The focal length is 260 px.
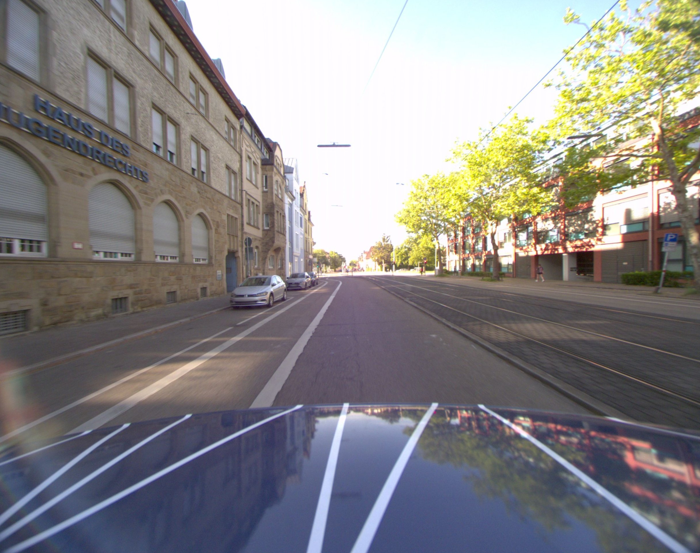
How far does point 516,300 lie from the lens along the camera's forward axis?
1131cm

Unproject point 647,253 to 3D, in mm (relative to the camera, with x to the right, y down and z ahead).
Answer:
(20521, -1571, 18384)

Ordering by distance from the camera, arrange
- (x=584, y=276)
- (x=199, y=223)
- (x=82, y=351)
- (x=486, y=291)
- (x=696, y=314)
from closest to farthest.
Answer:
(x=82, y=351) < (x=696, y=314) < (x=199, y=223) < (x=486, y=291) < (x=584, y=276)

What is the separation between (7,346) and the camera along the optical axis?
6.01 meters

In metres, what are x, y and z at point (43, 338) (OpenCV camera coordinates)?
(-7.98, 1.60, 6.74)

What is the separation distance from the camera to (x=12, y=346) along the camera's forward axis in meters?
6.05

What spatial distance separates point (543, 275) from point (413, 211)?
19871 millimetres

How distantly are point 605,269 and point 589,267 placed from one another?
1137cm

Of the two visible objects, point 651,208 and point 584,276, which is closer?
point 651,208

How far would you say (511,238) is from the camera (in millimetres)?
35180

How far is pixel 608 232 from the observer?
2137 cm

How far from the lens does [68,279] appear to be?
24.3 ft

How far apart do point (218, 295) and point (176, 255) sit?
4.14m

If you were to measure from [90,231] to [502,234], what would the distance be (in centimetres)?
4015

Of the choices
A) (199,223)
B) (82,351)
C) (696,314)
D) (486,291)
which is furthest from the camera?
(486,291)

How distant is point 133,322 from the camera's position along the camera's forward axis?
877cm

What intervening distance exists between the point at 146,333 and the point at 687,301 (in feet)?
67.9

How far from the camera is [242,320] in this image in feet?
30.5

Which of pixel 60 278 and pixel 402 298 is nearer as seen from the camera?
pixel 60 278

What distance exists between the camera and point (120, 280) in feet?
30.0

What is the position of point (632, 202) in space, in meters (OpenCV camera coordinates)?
(20.61, -5.43, 19.37)

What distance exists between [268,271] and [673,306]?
82.5ft

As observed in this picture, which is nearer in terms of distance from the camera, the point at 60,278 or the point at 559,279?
the point at 60,278
